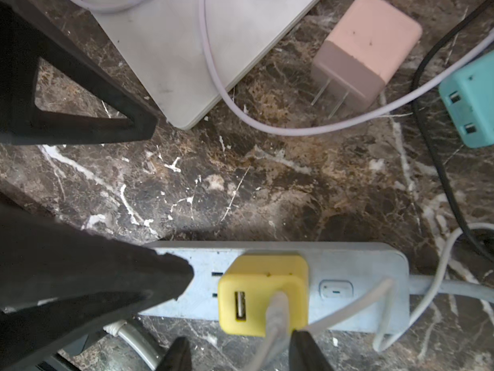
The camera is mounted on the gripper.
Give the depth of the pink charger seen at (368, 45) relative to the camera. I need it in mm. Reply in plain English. It's about 147 mm away.
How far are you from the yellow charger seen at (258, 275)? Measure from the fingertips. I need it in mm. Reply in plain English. Distance is 31 mm.
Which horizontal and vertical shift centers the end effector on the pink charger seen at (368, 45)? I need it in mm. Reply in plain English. Correction is 67 mm right and 89 mm up.
